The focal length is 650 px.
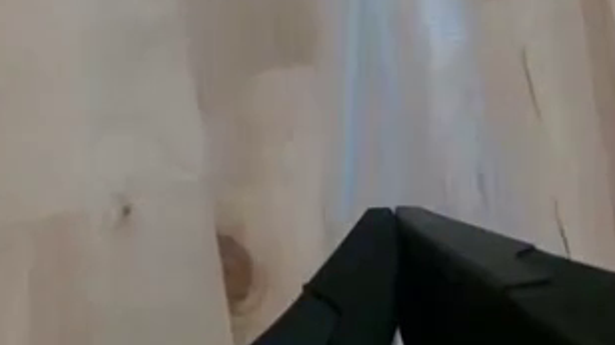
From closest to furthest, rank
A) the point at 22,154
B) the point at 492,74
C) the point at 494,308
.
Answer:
1. the point at 494,308
2. the point at 22,154
3. the point at 492,74

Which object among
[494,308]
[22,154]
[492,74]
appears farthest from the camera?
[492,74]

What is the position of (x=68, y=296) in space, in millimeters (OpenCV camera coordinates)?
(-78, 40, 218)

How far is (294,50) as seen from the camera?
0.24 meters

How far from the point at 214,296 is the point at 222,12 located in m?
0.10

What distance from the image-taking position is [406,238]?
3.62 inches

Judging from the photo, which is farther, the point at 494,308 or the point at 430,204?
the point at 430,204

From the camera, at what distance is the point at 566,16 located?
25.9cm

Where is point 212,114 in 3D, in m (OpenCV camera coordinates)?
(-0.034, -0.021, 0.232)

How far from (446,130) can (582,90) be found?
6.1 cm

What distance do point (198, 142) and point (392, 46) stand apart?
82 millimetres

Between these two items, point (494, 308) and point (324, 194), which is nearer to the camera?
point (494, 308)

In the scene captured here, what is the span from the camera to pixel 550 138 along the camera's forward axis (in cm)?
25.1

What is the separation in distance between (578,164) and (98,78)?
18.4 centimetres

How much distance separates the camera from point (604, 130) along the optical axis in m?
0.26

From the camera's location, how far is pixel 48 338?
0.22 meters

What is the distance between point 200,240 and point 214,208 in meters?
0.01

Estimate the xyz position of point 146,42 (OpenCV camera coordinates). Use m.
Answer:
(-0.058, -0.047, 0.232)

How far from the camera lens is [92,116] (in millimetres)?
226

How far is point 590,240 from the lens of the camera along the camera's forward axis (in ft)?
0.81

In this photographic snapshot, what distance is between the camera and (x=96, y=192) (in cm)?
22.4

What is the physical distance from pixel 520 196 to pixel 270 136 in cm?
9.8
